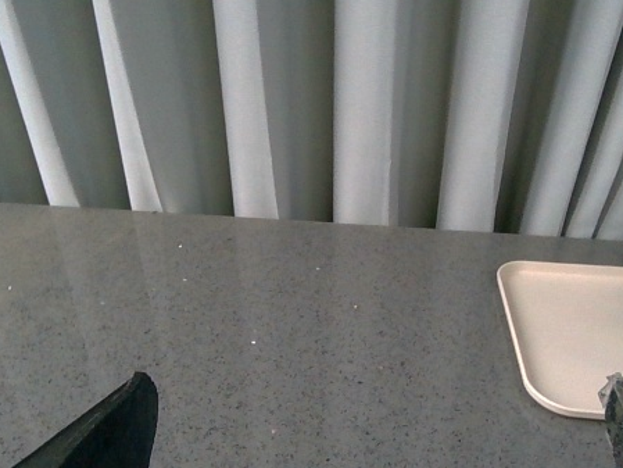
What's the range from the camera to the surface at 391,267 (meters)? No need to be exact. Answer in a sentence.
The scene depth at the surface at 391,267 is 0.61 m.
The surface at 391,267 from the surface at 194,4, distance (meters)? No need to be exact. Answer in a sentence.
A string stretched from the surface at 391,267 to the surface at 194,4 would measure 0.36 m.
Find the distance between the surface at 31,292 and the camera. Answer in meters. No need to be exact. Answer in a sentence.
The surface at 31,292 is at a depth of 0.57 m.
In three-dimensional space, how far apart are the surface at 31,292 and the surface at 114,278 (meters)? No need to be exact. Answer in a sentence.
The direct distance between the surface at 31,292 and the surface at 114,278 works out to 0.08 m.
